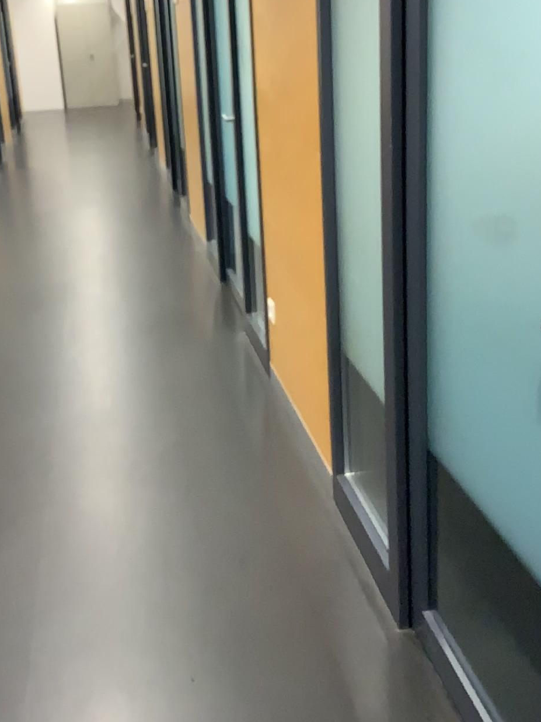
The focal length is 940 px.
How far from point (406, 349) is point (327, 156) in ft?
2.73

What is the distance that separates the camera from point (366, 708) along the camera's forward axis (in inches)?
82.0

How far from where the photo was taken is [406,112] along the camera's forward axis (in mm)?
1907

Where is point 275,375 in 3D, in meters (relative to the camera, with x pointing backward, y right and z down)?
(-3.53, 0.02, 0.05)

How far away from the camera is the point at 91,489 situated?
3.04m

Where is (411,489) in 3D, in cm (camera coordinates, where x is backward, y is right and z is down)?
(-233, 34, 31)

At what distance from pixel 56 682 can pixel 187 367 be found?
1.97 meters

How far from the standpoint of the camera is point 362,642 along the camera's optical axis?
2.29 m

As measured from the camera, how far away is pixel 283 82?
107 inches

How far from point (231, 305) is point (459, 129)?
9.51 feet

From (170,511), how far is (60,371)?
4.36 feet

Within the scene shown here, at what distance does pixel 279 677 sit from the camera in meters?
2.18

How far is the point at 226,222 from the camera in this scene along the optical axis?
443 cm

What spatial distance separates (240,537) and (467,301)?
123cm

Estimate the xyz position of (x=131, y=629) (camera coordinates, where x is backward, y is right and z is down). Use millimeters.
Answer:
(-2362, -345, 659)

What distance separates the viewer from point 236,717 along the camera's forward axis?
6.81 feet

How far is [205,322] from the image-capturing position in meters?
4.56
